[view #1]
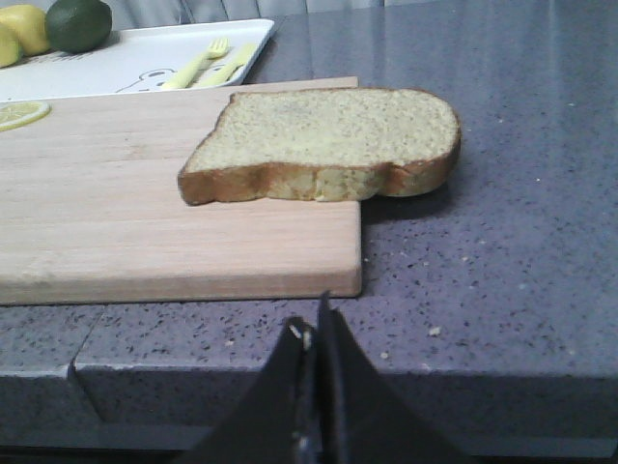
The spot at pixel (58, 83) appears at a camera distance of 52 cm.
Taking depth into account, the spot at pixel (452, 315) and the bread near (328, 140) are 12 cm apart.
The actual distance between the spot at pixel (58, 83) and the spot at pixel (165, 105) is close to 21 cm.
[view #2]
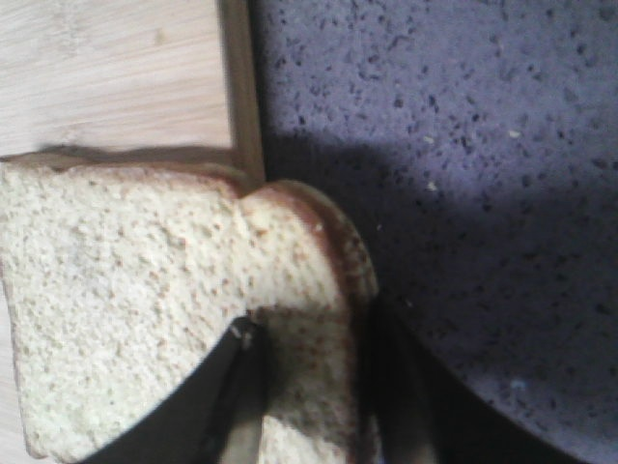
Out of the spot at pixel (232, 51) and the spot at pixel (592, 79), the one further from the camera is the spot at pixel (232, 51).
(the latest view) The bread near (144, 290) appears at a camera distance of 13 cm.
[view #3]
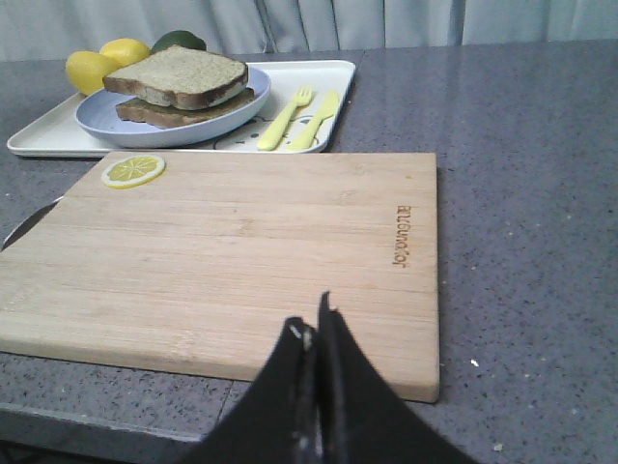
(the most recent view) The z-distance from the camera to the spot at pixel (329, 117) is 54 cm.
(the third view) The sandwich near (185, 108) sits 51 cm from the camera.
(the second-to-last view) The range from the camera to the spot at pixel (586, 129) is 12 cm.
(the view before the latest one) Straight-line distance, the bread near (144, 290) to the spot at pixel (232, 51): 7 cm.
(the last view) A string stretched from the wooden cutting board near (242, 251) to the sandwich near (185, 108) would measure 23 cm.
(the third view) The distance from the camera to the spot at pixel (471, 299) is 31 cm.
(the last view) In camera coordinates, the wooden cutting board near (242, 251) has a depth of 34 cm.
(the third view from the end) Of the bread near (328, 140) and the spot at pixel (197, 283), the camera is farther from the bread near (328, 140).
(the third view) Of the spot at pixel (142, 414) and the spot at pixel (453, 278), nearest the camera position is the spot at pixel (142, 414).
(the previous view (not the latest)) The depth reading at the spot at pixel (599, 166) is 12 cm.
